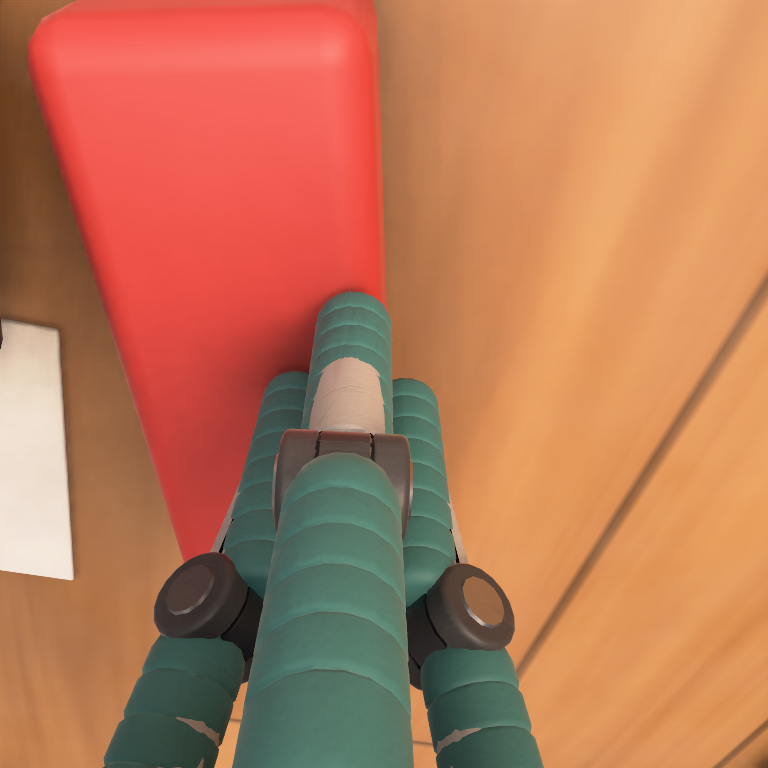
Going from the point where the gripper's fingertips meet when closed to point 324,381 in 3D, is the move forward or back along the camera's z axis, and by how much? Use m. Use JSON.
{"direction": "back", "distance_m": 0.026}

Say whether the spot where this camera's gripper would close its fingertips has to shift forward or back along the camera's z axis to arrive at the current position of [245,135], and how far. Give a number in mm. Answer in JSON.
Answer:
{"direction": "back", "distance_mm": 20}

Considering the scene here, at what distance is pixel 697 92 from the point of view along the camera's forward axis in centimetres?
15.1

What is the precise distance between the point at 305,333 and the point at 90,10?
0.062 meters

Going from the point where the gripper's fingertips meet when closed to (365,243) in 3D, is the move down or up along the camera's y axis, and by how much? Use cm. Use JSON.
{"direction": "up", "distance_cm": 3.0}

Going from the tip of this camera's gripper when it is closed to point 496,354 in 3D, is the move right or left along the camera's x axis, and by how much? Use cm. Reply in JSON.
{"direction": "right", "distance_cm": 3.7}

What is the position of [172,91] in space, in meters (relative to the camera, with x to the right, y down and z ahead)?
(-0.032, -0.045, 0.109)

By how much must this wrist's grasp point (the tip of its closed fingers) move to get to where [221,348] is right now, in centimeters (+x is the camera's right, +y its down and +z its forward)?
(-2.5, -1.2, 0.6)

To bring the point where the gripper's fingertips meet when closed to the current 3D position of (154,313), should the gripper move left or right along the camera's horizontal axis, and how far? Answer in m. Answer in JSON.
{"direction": "left", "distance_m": 0.037}

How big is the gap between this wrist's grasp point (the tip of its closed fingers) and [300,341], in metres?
0.017

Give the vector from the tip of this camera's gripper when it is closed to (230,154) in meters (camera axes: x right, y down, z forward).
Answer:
(-0.018, -0.042, -0.018)

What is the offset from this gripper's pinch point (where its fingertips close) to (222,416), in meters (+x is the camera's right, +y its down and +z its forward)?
(-0.027, 0.002, 0.017)

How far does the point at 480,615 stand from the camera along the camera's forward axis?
0.102m

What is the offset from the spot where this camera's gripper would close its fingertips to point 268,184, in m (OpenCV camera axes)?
(-0.013, -0.038, -0.015)

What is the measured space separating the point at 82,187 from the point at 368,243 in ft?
0.161

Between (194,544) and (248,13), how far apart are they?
120mm

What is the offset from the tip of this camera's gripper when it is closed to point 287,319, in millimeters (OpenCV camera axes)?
(-12, -17, 2)

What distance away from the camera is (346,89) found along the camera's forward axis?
0.110m

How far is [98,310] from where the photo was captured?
18.6cm

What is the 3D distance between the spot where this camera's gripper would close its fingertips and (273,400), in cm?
1.4
